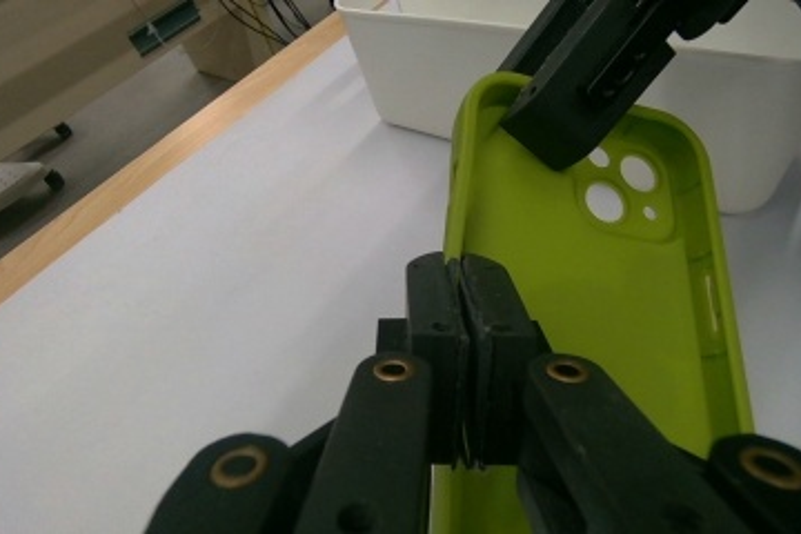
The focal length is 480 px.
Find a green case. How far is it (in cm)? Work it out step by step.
Pixel: (601, 230)
Endpoints: (460, 114), (735, 327)
Span in the image = √((735 - 460)² + (327 - 114)²) = 348 px
Actual span ≈ 7.7 cm
Distance = focal length × actual span / span in the image = 480 × 7.7 / 348 = 10.6 cm
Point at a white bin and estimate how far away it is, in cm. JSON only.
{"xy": [748, 81], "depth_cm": 19.8}
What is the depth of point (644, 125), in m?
0.13
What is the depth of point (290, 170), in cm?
37.1
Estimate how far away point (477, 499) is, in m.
0.09
